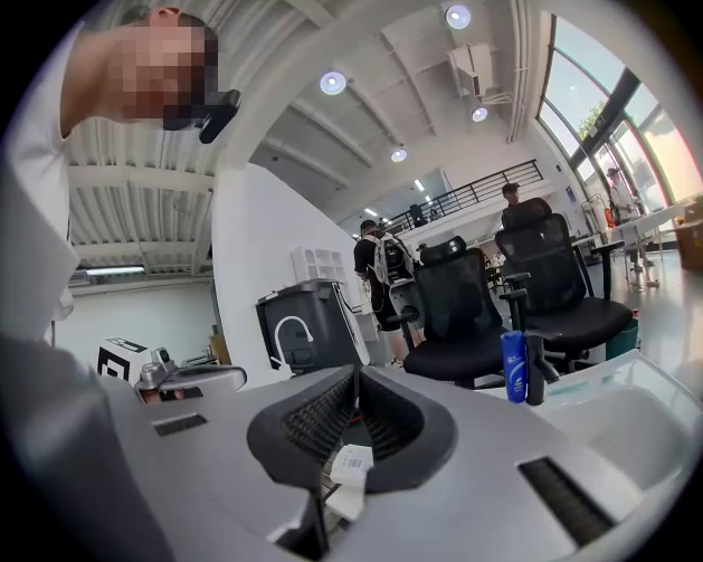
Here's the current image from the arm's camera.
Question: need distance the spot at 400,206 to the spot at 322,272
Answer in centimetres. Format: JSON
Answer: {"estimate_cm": 445.9}

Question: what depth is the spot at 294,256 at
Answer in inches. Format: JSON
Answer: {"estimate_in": 106.3}

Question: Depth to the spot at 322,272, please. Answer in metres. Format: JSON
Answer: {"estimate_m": 2.850}

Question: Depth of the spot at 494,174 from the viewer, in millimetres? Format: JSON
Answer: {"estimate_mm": 3588}

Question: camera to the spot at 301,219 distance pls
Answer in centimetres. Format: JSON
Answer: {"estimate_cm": 304.0}

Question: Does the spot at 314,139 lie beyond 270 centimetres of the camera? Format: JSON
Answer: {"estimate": true}

